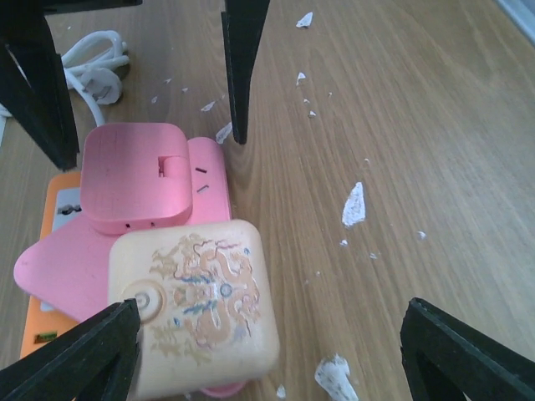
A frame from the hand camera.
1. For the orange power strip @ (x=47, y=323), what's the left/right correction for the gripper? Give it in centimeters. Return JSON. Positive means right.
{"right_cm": -12.5}
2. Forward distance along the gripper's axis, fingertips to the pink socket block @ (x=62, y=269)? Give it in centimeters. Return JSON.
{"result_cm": 6.7}
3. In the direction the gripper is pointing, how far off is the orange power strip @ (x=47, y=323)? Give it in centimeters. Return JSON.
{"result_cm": 6.5}
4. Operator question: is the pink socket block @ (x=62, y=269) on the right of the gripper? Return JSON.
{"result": false}
